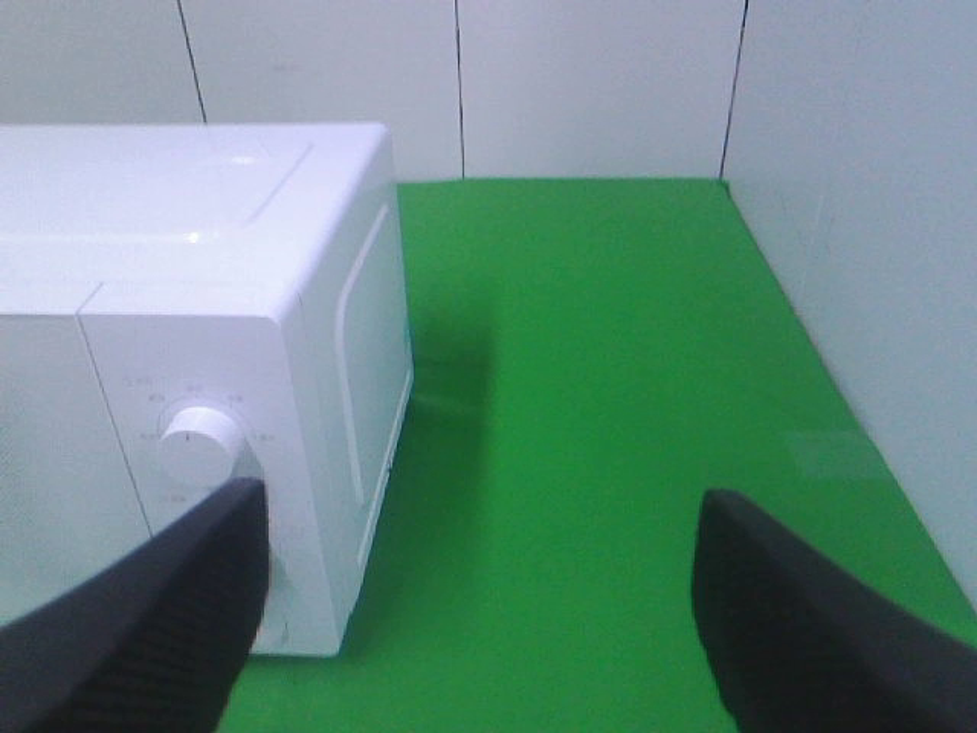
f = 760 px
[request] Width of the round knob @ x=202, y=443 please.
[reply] about 3.5 cm
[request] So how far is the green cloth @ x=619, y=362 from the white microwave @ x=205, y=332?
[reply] about 45.1 cm
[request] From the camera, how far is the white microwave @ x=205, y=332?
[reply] about 34.4 cm
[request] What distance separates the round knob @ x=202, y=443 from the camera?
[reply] about 35.6 cm
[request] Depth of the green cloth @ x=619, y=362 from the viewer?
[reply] about 71.8 cm
